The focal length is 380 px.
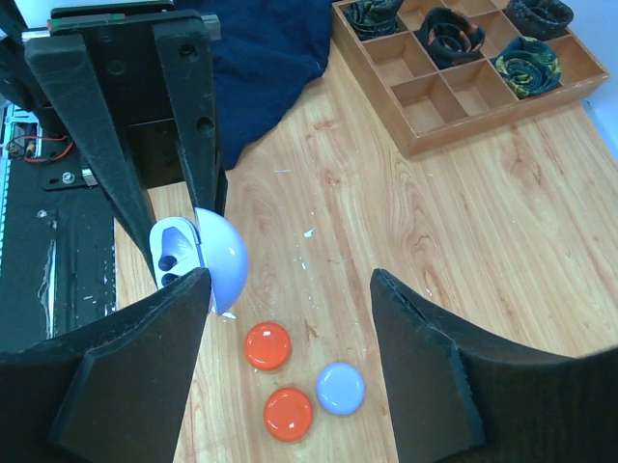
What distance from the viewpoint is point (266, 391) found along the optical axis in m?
0.387

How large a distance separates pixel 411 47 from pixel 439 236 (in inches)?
11.51

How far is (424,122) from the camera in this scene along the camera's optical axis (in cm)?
54.3

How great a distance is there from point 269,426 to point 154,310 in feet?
1.010

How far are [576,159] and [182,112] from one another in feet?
1.953

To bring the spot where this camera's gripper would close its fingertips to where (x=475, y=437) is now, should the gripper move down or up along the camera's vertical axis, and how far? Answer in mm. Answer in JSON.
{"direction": "down", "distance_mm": 17}

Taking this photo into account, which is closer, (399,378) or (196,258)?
(399,378)

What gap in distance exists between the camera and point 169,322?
105 mm

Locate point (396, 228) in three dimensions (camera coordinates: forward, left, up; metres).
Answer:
(0.475, -0.114, 0.001)

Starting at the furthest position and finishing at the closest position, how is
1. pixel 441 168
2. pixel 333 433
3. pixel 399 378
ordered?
pixel 441 168 > pixel 333 433 > pixel 399 378

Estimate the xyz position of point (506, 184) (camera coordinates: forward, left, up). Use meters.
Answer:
(0.518, -0.278, 0.062)

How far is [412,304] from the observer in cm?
10.5

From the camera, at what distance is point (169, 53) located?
0.154m

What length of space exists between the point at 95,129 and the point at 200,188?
0.050 metres

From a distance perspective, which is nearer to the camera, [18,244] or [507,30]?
[18,244]

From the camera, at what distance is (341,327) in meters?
0.420

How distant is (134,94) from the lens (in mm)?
175

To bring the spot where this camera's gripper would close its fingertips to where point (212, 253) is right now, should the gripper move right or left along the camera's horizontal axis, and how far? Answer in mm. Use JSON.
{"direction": "left", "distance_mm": 31}

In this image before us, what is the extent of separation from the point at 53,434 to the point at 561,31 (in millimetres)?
747

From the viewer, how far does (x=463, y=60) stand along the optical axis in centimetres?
53.0

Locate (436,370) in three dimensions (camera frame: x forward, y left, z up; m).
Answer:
(0.078, -0.027, -0.030)

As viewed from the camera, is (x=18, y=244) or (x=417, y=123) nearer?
(x=18, y=244)

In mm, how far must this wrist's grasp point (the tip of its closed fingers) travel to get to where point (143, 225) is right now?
77

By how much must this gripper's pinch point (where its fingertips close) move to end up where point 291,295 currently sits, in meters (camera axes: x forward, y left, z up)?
(0.279, 0.011, -0.056)

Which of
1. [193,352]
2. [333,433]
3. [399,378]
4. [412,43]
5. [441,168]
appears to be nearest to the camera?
[399,378]

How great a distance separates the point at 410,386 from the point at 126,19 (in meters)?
0.173

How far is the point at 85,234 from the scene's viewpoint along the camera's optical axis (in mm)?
431
